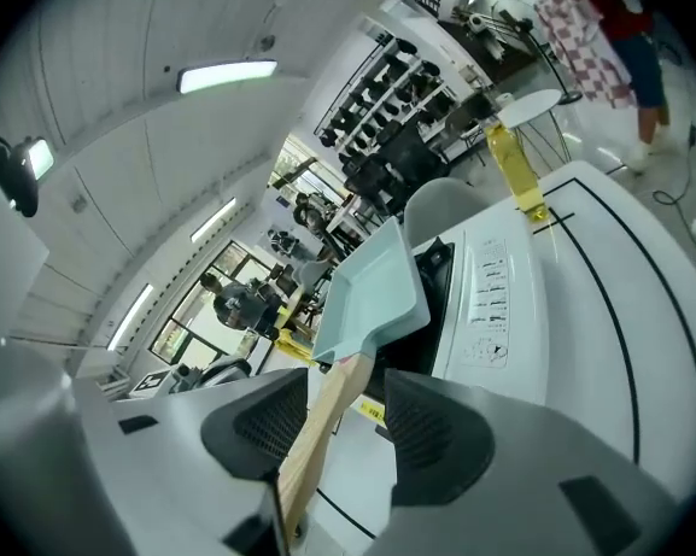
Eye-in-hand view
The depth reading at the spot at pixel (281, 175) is 18.0 ft.
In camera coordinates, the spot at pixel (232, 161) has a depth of 8.4 ft.
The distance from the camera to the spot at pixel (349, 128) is 7.5 ft.
